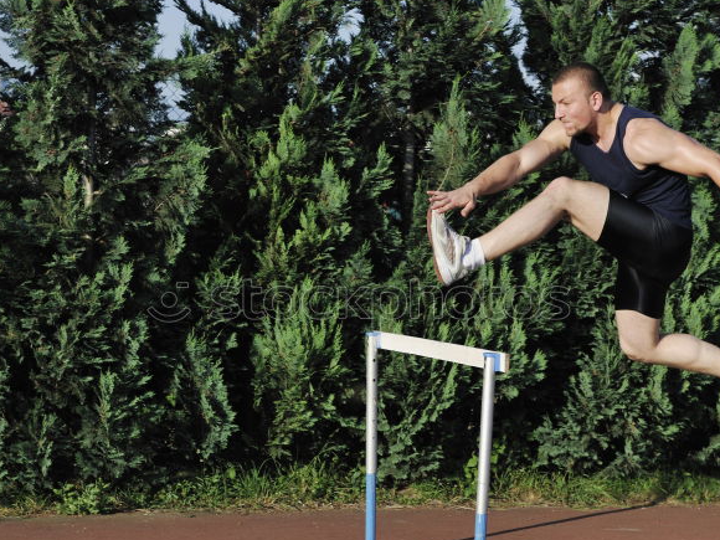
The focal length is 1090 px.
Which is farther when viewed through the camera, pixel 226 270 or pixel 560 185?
pixel 226 270

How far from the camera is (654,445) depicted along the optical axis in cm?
880

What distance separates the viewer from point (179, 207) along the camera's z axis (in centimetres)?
782

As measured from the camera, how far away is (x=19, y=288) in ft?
24.6

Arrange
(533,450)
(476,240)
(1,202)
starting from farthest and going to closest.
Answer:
(533,450), (1,202), (476,240)

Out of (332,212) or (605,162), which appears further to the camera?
(332,212)

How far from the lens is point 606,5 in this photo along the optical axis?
9.20m

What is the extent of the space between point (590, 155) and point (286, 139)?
2.96 metres

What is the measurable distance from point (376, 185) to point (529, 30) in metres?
2.10

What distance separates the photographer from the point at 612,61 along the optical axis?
8922 mm

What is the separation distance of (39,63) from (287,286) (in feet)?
7.82

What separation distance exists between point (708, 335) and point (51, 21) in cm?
561

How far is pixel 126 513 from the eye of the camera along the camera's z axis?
7707mm

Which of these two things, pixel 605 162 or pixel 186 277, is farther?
pixel 186 277

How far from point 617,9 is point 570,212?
4.02 meters

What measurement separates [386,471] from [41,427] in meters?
2.60

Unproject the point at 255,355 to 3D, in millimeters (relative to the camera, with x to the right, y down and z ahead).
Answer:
(-784, 641, 8131)

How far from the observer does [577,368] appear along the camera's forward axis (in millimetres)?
9012

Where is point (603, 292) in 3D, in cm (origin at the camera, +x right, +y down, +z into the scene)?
(197, 18, 878)

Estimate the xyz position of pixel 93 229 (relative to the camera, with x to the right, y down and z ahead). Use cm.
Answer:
(-191, -29, 782)

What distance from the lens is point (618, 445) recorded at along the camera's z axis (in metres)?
8.99

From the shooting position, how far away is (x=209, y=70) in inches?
321

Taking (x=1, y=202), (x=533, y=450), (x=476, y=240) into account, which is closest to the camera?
(x=476, y=240)
